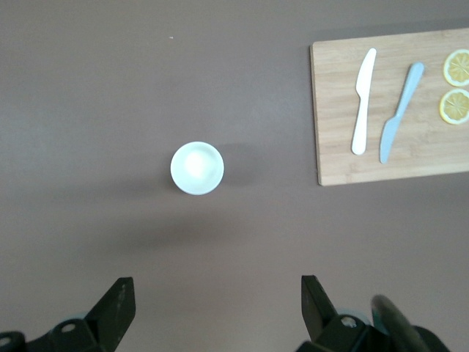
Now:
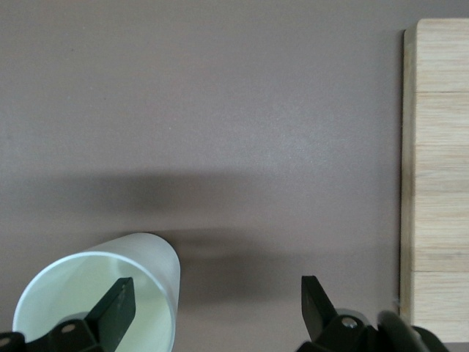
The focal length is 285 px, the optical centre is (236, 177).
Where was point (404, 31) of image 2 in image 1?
[310, 46]
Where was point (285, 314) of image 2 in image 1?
[266, 179]
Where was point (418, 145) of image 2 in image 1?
[317, 98]
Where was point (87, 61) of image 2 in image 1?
[168, 73]
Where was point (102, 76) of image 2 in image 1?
[176, 79]
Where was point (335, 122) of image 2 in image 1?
[281, 91]
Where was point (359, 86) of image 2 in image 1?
[291, 74]
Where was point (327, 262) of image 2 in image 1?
[283, 155]
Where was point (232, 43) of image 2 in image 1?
[232, 59]
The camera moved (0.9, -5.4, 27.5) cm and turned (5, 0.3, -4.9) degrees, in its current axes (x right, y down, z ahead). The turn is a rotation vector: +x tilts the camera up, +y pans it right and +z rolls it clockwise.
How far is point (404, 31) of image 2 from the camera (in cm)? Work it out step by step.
Same point in image 1: (310, 46)
Lens distortion: small
Without the rotation = (310, 46) rotated by (-5, -0.3, 4.9) degrees = (315, 82)
Parallax in x = 315 - 404 = -89 px
Pixels from centre = 315 - 236 = 79 px
Depth = (focal length × move right - pixels from centre × move ahead) / parallax = (285 × 0.9 - 79 × 27.5) / (-89) = (256.5 - 2172.5) / (-89) = -1916 / (-89) = 21.5 cm
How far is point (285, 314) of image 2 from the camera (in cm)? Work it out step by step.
Same point in image 1: (266, 179)
Lens distortion: small
Without the rotation = (266, 179) rotated by (-5, -0.3, 4.9) degrees = (263, 206)
Parallax in y = 206 - 314 = -108 px
Pixels from centre = 206 - 177 = 29 px
Depth = (focal length × move down - pixels from centre × move ahead) / parallax = (285 × (-5.4) - 29 × 27.5) / (-108) = (-1539 - 797.5) / (-108) = -2336.5 / (-108) = 21.6 cm
